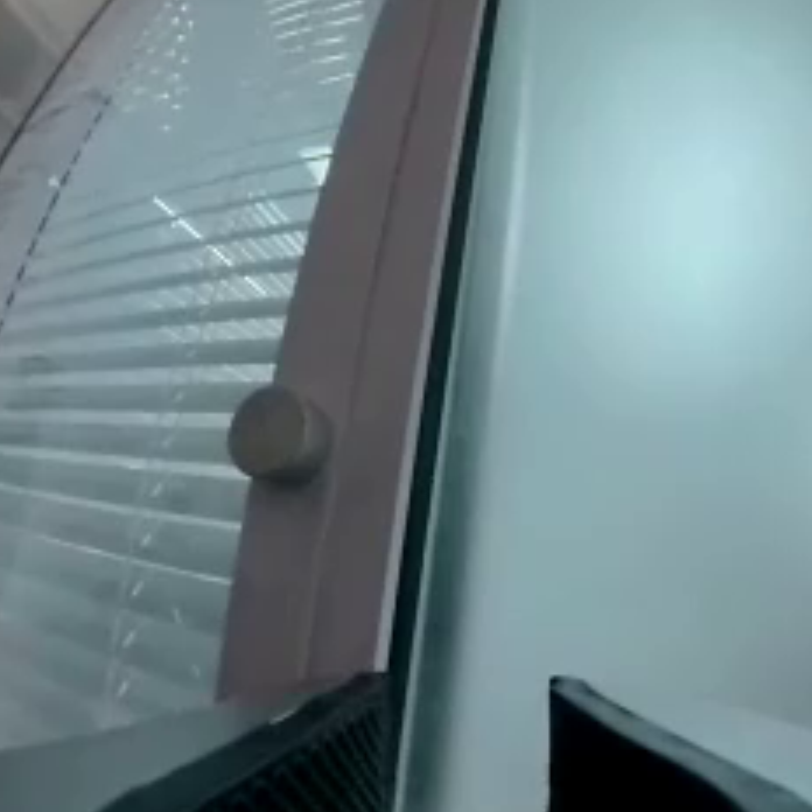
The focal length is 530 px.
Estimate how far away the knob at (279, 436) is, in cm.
16.9
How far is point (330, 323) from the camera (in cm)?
17.7
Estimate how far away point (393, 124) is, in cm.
20.0
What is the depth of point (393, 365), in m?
0.170
